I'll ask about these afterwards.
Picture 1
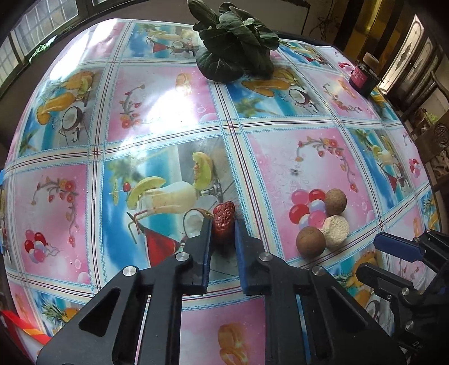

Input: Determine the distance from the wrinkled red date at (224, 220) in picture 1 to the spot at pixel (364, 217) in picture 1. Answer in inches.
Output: 6.0 inches
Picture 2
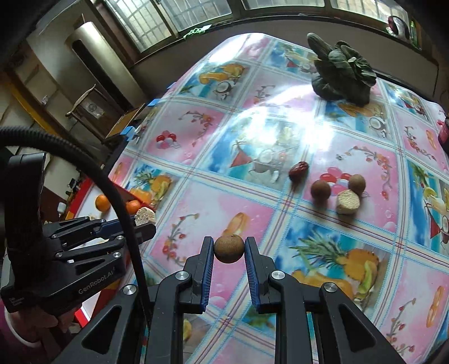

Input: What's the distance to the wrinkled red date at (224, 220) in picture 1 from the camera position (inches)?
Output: 4.7 inches
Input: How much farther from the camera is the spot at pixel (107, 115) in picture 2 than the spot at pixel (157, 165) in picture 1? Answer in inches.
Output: 44.6 inches
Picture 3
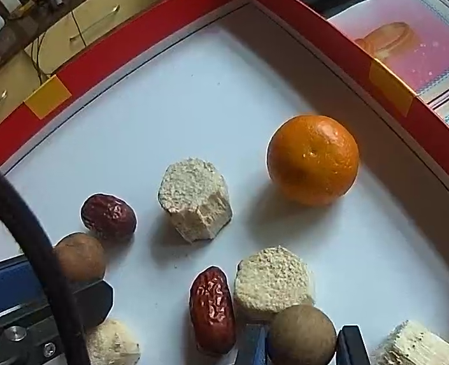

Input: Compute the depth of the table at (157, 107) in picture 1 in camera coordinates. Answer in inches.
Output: 7.0 inches
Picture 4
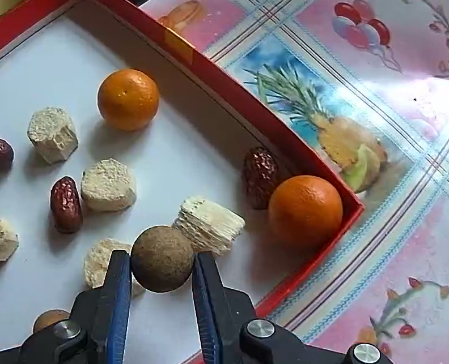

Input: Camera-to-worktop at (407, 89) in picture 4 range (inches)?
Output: 8.4 inches
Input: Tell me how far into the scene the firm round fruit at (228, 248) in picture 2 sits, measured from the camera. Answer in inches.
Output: 4.5 inches
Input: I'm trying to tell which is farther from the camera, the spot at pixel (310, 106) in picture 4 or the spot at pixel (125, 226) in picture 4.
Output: The spot at pixel (310, 106) in picture 4
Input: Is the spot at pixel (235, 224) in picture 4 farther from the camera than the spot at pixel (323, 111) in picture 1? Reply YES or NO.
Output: NO
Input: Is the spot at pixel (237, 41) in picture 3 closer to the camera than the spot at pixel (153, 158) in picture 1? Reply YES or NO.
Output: NO
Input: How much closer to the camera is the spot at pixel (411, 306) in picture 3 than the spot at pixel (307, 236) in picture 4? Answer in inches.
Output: 1.0 inches
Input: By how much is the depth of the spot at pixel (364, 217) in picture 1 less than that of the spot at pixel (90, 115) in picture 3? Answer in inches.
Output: 3.3 inches
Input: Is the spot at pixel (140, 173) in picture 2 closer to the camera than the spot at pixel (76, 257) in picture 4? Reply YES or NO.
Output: NO
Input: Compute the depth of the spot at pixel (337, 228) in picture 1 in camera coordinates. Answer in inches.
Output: 4.7 inches
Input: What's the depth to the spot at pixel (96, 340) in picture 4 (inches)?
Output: 2.7 inches
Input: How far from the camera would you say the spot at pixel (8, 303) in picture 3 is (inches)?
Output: 5.2 inches
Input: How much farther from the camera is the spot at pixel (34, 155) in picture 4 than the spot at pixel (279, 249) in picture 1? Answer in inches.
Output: 2.4 inches
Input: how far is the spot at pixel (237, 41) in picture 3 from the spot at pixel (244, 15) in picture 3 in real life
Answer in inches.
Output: 0.9 inches
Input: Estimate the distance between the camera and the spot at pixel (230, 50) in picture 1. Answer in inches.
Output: 7.0 inches
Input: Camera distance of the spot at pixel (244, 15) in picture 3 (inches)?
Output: 8.7 inches
